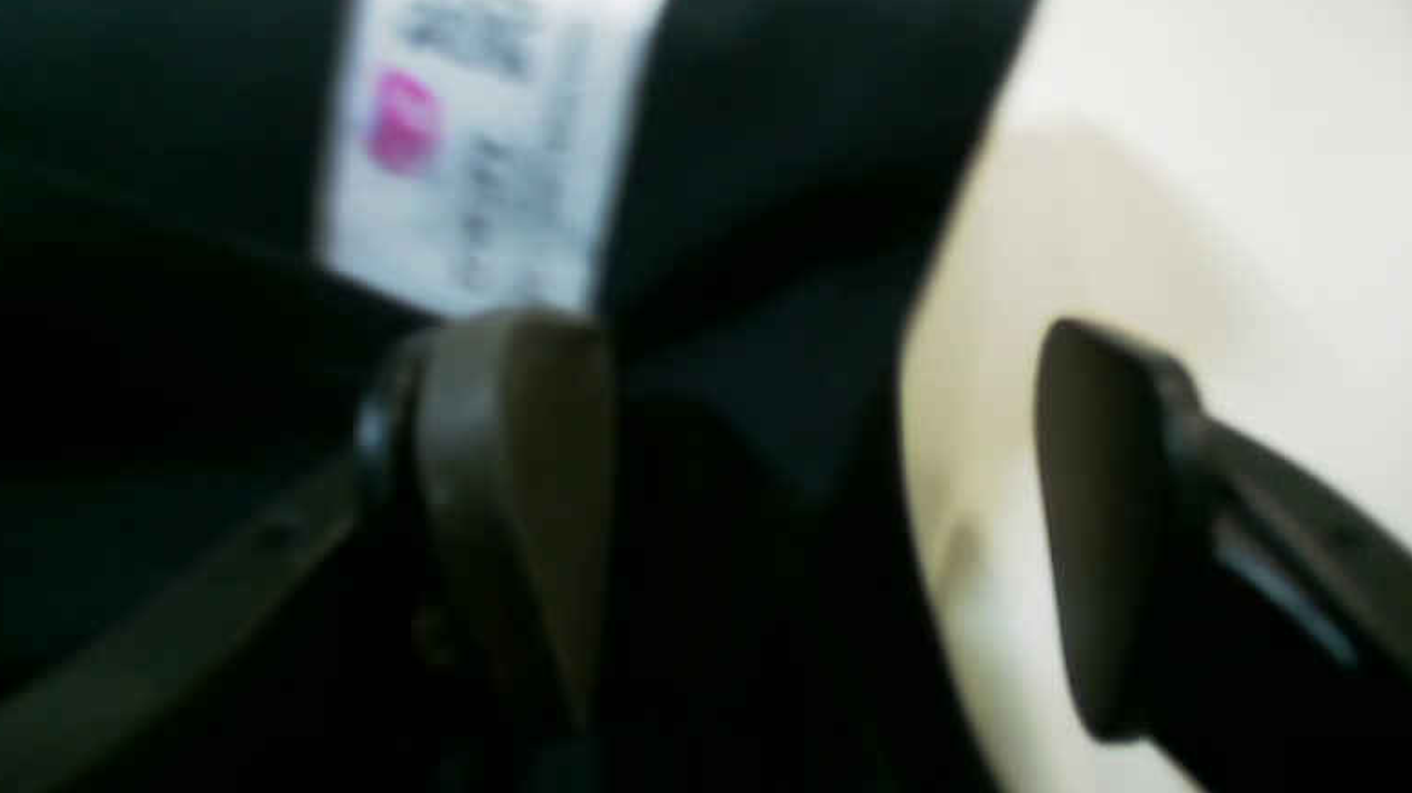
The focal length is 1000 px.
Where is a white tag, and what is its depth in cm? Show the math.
Pixel: (499, 17)
Edge pixels: (341, 88), (628, 146)
Size in pixels = √((628 − 341)² + (146 − 88)²) = 293 px
Physical size ≈ 3.2 cm
Depth = focal length × physical size ÷ size in pixels = 1000 × 3.2 ÷ 293 = 10.9 cm
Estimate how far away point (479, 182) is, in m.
0.116
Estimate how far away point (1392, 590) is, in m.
0.068
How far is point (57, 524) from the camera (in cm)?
11.2
